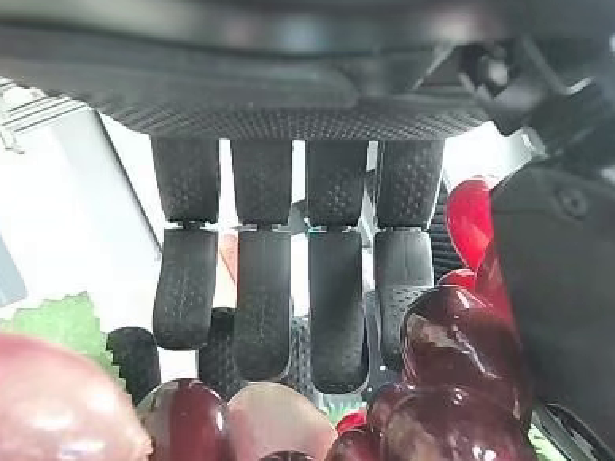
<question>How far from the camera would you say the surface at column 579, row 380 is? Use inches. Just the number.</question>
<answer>2.5</answer>
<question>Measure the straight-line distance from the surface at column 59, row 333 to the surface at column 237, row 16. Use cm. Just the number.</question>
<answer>6.9</answer>
